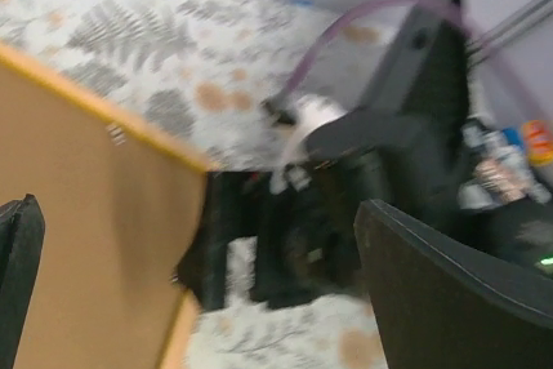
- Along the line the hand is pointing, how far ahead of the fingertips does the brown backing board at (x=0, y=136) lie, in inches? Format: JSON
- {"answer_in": 9.6}
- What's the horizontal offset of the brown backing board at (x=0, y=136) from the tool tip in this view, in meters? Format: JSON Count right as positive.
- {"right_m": -0.187}
